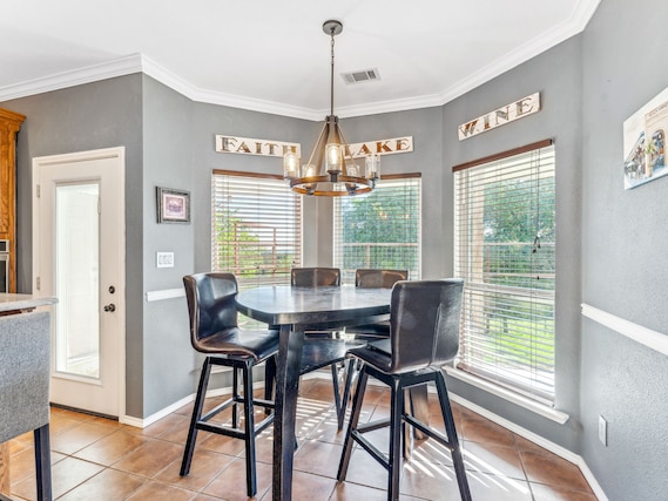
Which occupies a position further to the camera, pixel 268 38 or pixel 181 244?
pixel 181 244

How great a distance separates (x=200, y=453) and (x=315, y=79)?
2883mm

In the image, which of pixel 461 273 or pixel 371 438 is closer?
pixel 371 438

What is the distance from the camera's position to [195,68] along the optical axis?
2950mm

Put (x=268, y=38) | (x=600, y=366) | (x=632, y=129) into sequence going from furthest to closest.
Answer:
(x=268, y=38) → (x=600, y=366) → (x=632, y=129)

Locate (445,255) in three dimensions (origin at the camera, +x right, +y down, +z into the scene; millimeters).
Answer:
(989, 42, 3342)

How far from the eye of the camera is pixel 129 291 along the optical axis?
2849mm

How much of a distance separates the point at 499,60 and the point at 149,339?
3330 millimetres

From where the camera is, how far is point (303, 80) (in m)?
3.14

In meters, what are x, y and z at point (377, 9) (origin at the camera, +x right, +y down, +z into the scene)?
(0.26, -1.42, 2.23)

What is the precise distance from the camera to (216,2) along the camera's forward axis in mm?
2178

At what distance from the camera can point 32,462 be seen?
7.61ft

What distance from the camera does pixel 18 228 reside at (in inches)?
127

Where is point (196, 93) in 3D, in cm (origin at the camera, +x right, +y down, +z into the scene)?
(-119, -137, 330)

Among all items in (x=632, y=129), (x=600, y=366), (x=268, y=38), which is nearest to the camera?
(x=632, y=129)

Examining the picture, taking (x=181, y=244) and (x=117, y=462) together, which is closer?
(x=117, y=462)

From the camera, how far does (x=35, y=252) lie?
3112mm

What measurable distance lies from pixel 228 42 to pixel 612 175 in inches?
97.1

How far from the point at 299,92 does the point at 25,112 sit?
7.60 feet

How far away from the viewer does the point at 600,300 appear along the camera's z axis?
1990 mm

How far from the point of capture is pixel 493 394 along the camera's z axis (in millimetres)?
2851

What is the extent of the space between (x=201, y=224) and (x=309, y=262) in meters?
1.09

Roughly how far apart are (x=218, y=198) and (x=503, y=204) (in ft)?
7.90
